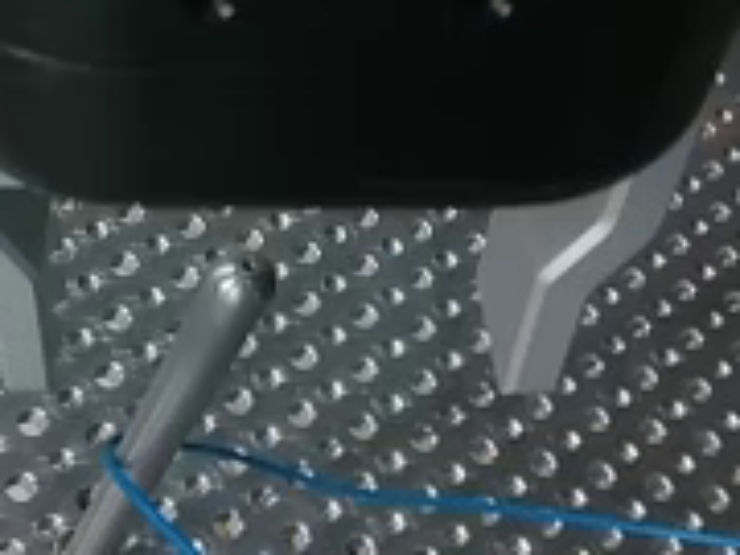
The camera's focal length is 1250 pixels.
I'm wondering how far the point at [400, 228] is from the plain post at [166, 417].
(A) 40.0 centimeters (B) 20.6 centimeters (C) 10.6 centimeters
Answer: (B)
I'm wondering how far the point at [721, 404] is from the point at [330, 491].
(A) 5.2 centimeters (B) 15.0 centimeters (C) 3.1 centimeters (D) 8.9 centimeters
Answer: (B)
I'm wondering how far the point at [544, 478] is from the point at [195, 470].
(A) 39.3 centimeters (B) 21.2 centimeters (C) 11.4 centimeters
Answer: (C)
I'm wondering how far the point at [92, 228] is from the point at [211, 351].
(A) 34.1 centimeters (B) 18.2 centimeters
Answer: (B)
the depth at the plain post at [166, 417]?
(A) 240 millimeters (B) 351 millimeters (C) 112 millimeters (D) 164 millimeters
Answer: (A)
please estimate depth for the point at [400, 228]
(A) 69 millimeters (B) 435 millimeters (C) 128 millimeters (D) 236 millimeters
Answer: (B)
